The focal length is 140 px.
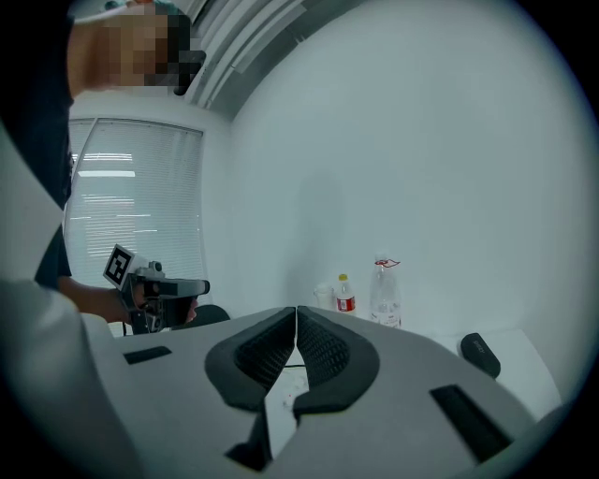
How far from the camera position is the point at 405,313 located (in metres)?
0.375

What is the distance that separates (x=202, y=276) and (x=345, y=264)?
109.4 cm

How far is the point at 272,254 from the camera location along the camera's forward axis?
831mm

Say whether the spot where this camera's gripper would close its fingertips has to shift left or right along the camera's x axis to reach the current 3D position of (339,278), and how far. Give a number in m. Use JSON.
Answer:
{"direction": "right", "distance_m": 0.147}

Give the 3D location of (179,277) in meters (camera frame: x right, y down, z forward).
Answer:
(-0.925, 0.304, 0.870)

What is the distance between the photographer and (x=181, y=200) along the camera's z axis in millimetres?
939

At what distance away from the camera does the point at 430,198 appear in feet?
1.059

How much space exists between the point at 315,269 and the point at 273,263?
30.7 cm

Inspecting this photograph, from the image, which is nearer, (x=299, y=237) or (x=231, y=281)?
(x=299, y=237)

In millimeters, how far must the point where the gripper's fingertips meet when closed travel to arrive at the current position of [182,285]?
199

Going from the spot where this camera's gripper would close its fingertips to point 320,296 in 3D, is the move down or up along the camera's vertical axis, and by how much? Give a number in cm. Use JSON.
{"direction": "down", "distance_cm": 17.0}

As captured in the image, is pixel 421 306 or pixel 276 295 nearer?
pixel 421 306

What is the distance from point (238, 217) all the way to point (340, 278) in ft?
3.148

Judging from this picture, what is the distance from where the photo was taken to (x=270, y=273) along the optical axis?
2.838 ft

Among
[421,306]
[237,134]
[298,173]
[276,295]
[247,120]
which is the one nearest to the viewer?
[421,306]

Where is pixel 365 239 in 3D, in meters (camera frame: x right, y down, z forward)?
(0.231, 0.004, 0.472)

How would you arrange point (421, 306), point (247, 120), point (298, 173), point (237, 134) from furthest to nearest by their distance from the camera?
point (237, 134) > point (247, 120) > point (298, 173) > point (421, 306)

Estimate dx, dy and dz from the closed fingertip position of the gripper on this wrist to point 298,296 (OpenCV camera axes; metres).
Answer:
(-0.003, 0.255, 0.607)

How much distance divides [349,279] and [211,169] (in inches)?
55.79

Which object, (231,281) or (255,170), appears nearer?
(255,170)

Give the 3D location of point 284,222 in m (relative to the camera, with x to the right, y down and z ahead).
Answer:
(-0.085, -0.084, 0.750)

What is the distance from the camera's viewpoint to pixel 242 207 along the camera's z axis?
1.047 metres

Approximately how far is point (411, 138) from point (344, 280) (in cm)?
53.2

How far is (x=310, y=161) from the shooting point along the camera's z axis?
0.614 meters

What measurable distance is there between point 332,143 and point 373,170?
0.742ft

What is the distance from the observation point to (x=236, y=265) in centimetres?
117.7

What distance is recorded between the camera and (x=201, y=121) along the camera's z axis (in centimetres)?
103.9
